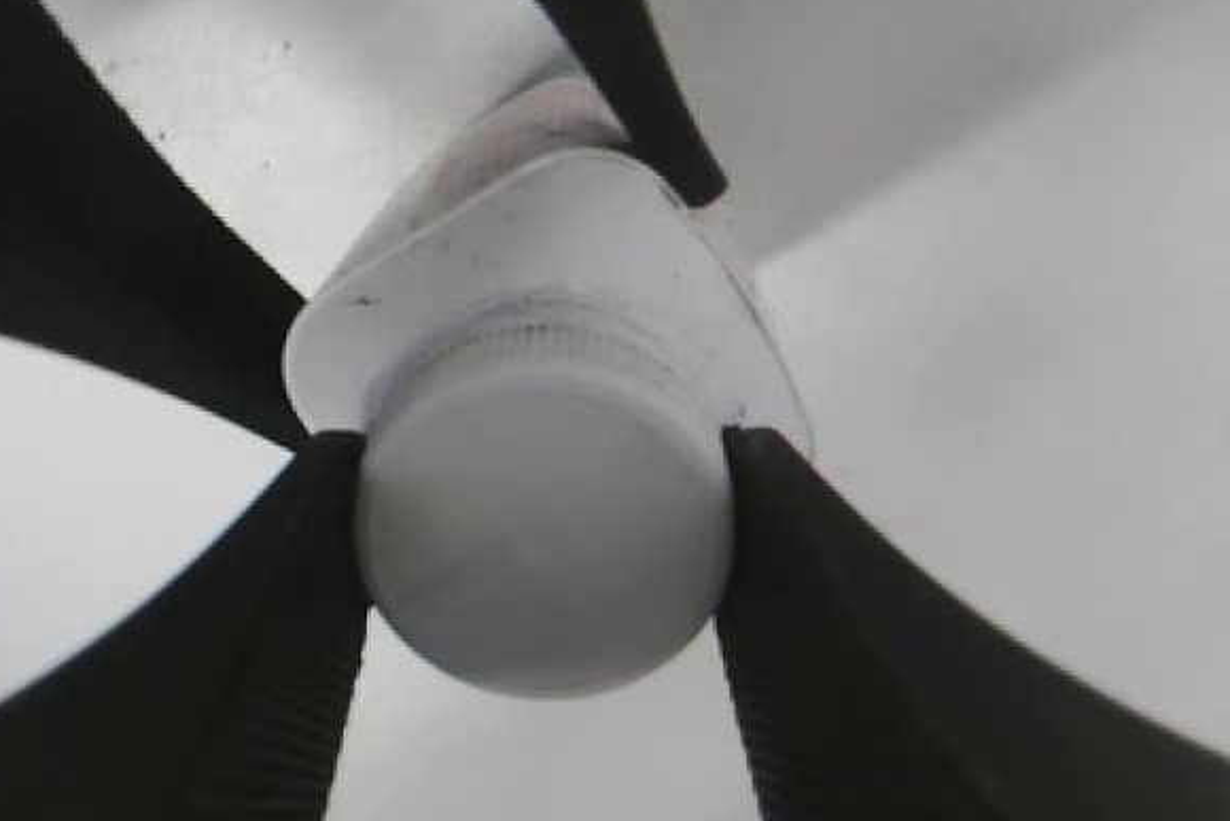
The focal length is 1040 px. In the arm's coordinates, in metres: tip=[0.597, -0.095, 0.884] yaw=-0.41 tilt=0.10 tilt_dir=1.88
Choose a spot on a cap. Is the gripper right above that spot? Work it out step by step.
Cap: at (541, 531)
Going straight down, the gripper lands at: (546, 508)
Offset right in the picture ≈ 0.001 m
Offset up in the picture ≈ 0.009 m, after correcting for the viewing angle (in raw pixels, the point is below the landing spot)
Picture right, in the arm's axes = (cos(yaw), sin(yaw)) = (cos(-0.41), sin(-0.41)) = (0.917, -0.399)
Picture up, in the arm's axes = (-sin(yaw), cos(yaw)) = (0.399, 0.917)
Move = offset right × picture right + offset up × picture up = 0.001 × (0.917, -0.399) + 0.009 × (0.399, 0.917) = (0.005, 0.008) m
New position = tip + move = (0.597, -0.095) + (0.005, 0.008) = (0.602, -0.087) m
Length of the move = √(0.005² + 0.008²) = 0.009 m
Lined up (within 0.02 m)? 0.009 < 0.02, so yes
